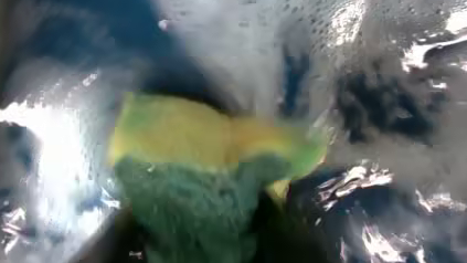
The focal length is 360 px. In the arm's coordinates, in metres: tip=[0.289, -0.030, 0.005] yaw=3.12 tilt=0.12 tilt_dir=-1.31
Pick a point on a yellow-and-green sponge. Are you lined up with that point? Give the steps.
Yellow-and-green sponge: at (203, 155)
Spot straight below the gripper: (200, 205)
Gap right in the picture ≈ 0.001 m
Gap up in the picture ≈ 0.022 m
Picture right, in the arm's axes = (cos(yaw), sin(yaw)) = (cos(3.12), sin(3.12)) = (-1.000, 0.022)
Picture up, in the arm's axes = (-sin(yaw), cos(yaw)) = (-0.022, -1.000)
Move = gap right * picture right + gap up * picture up = 0.001 * (-1.000, 0.022) + 0.022 * (-0.022, -1.000) = (-0.001, -0.022) m
Target = tip + move = (0.289, -0.030) + (-0.001, -0.022) = (0.288, -0.052) m
Length of the move = sqrt((-0.001)^2 + (-0.022)^2) = 0.022 m
Lined up (within 0.02 m)? 0.022 >= 0.02, so no
